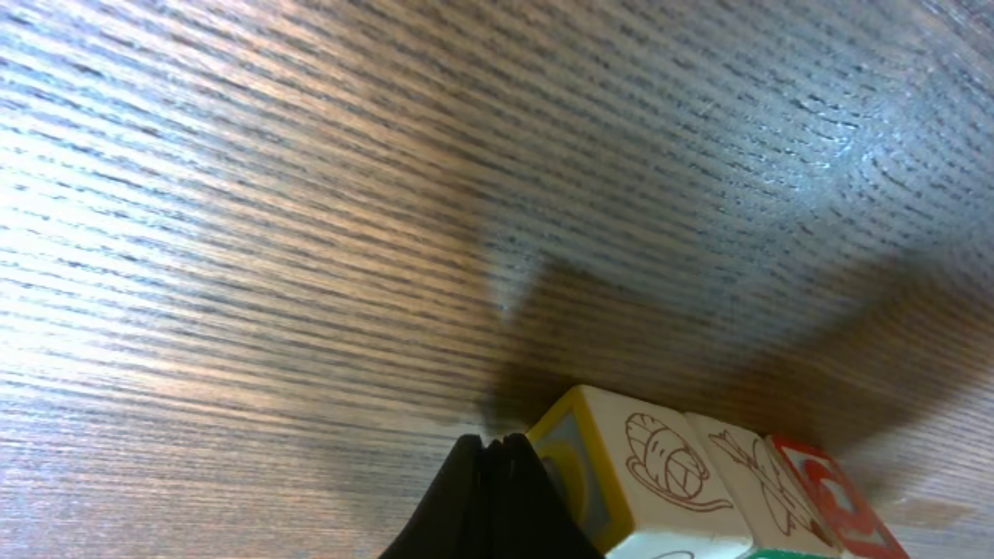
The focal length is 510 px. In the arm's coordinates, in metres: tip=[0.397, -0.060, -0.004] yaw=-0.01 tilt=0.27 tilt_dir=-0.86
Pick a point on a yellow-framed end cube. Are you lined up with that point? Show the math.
Yellow-framed end cube: pixel (623, 465)
Spot straight below the gripper: (486, 417)
Gap right in the image ≈ 0.022 m
Gap up in the image ≈ 0.007 m, ignoring height (the point only appears below the landing spot because of the viewpoint)
Image right, in the arm's axes = (cos(yaw), sin(yaw)) = (cos(-0.01), sin(-0.01)) = (1.000, -0.010)
Image up, in the arm's axes = (-sin(yaw), cos(yaw)) = (0.010, 1.000)
Move = gap right × image right + gap up × image up = 0.022 × (1.000, -0.010) + 0.007 × (0.010, 1.000) = (0.022, 0.007) m
Goal = tip + move = (0.397, -0.060) + (0.022, 0.007) = (0.419, -0.053) m
Distance to move = √(0.022² + 0.007²) = 0.023 m
Lined up (within 0.02 m)? 0.023 ≥ 0.02, so no
